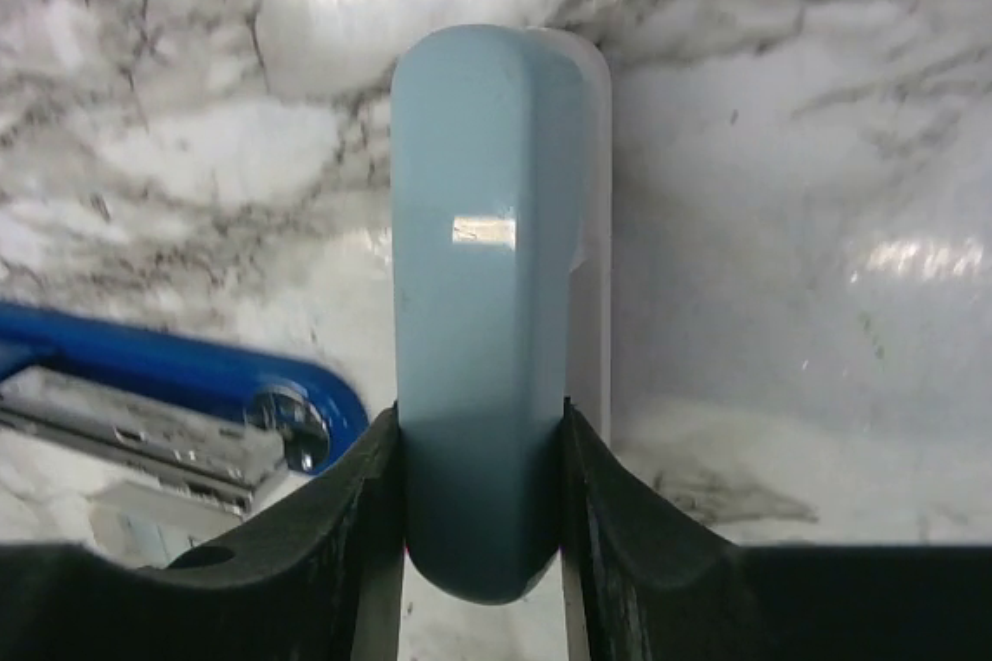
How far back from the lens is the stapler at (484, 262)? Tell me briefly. About 11.3 centimetres.
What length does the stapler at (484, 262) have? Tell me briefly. Somewhere around 9.9 centimetres.
